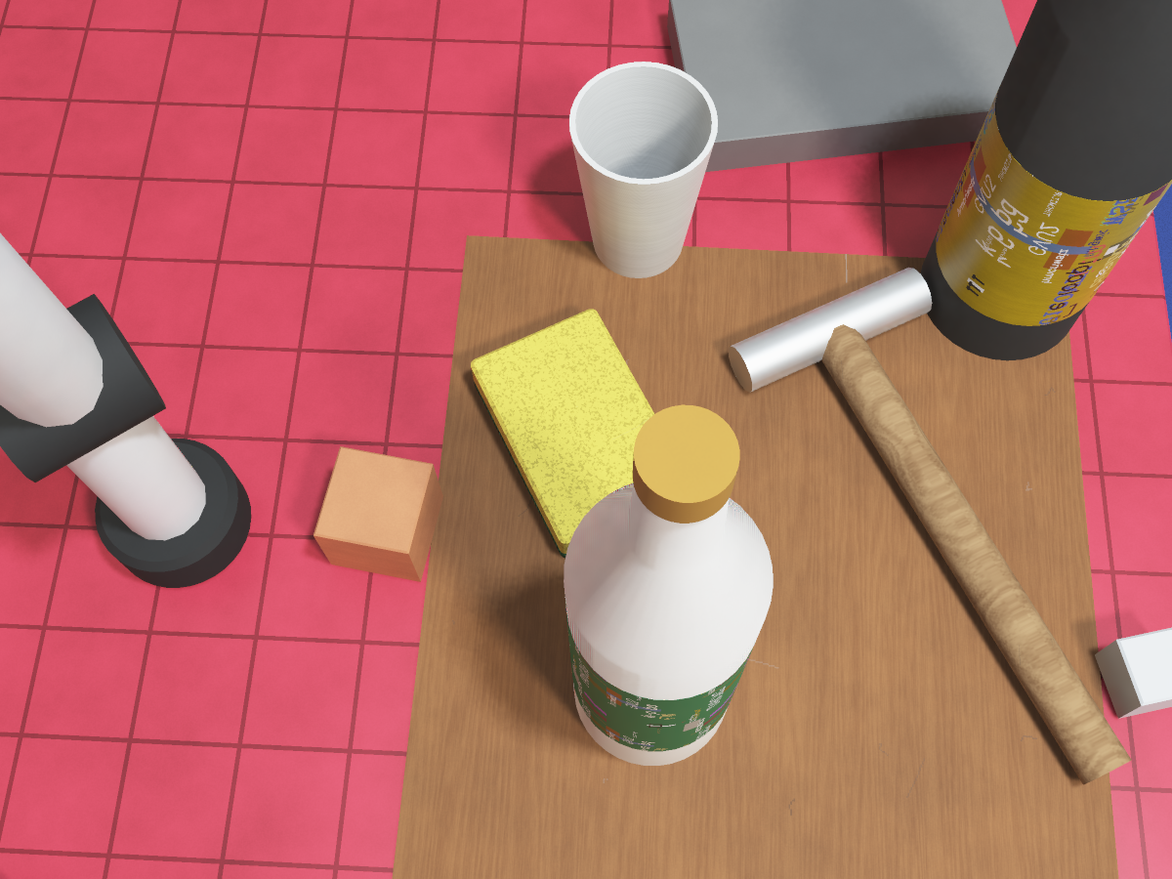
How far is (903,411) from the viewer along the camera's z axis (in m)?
0.679

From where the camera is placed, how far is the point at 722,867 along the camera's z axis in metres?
0.614

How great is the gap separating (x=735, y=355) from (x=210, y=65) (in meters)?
0.374

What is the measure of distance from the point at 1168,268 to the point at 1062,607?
1261mm

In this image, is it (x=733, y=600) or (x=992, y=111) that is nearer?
(x=733, y=600)

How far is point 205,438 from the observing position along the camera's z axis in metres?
0.705

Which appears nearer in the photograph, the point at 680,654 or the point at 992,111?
the point at 680,654

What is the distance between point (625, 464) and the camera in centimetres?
66.6

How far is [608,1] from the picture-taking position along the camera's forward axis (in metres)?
0.818

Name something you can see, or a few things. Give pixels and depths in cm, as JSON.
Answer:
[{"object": "hammer", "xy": [935, 497], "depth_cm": 65.9}, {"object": "sponge", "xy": [565, 416], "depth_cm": 67.7}]

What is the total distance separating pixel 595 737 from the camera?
0.630 m

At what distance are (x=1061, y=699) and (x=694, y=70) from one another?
0.398 m

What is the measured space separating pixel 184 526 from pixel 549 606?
184mm

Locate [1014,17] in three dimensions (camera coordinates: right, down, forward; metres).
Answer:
(0.264, -0.260, 0.809)

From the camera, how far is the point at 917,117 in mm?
745

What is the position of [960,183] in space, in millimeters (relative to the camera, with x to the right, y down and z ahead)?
(186, -127, 652)

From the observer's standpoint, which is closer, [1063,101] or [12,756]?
[1063,101]

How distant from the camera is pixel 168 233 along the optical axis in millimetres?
755
